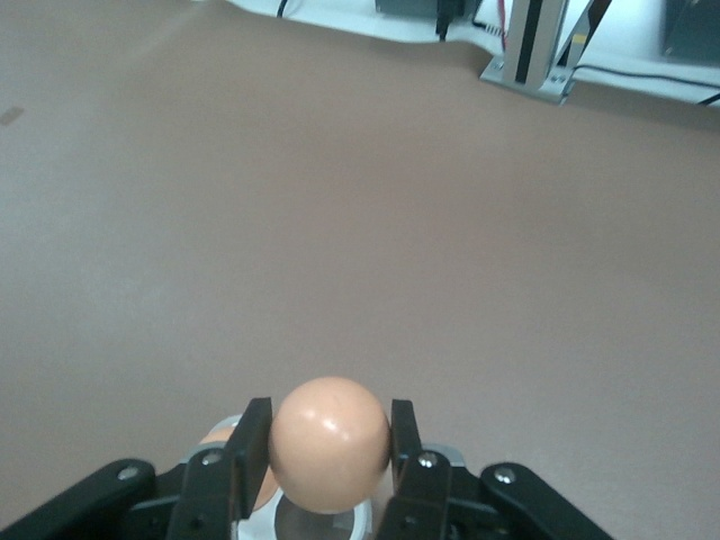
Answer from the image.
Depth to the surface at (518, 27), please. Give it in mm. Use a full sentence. The z-distance from the camera to the surface at (518, 27) is 388 mm.
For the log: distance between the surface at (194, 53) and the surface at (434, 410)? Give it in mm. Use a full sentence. The surface at (194, 53) and the surface at (434, 410) sit about 524 mm from each other.
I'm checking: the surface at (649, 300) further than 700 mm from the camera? Nope
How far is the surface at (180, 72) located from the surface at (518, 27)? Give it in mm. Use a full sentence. The distance from the surface at (180, 72) to the surface at (518, 27) is 388 mm.
